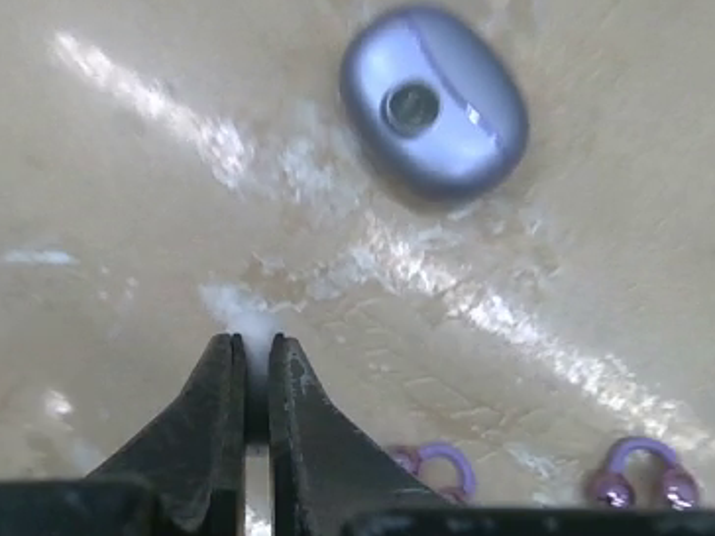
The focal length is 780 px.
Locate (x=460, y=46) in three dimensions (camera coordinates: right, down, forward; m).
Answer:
(0.030, -0.065, 0.232)

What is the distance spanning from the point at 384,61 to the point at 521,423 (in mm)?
118

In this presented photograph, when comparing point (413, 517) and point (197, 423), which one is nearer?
point (413, 517)

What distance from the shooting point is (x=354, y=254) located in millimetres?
251

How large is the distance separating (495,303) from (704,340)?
6.4cm

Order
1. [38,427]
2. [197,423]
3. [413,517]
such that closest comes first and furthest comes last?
[413,517] < [197,423] < [38,427]

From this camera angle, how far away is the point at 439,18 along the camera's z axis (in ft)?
0.77

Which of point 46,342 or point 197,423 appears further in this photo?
point 46,342

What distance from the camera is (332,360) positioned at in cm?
24.7

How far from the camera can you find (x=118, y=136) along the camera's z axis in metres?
0.25

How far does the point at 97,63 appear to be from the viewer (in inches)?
10.05

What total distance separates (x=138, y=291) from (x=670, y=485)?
6.72 inches

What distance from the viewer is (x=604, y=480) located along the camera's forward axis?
0.785 feet

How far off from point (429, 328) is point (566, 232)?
0.174 ft

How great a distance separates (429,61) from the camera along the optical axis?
0.23m

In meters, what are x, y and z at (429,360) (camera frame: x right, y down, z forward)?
(0.022, 0.029, 0.248)

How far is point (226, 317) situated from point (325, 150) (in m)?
0.06

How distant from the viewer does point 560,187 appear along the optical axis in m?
0.26

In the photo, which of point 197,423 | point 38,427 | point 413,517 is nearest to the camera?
point 413,517

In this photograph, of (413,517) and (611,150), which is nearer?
(413,517)

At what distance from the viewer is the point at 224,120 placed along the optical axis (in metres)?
0.25

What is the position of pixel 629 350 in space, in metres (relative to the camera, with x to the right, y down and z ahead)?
(0.083, 0.025, 0.250)
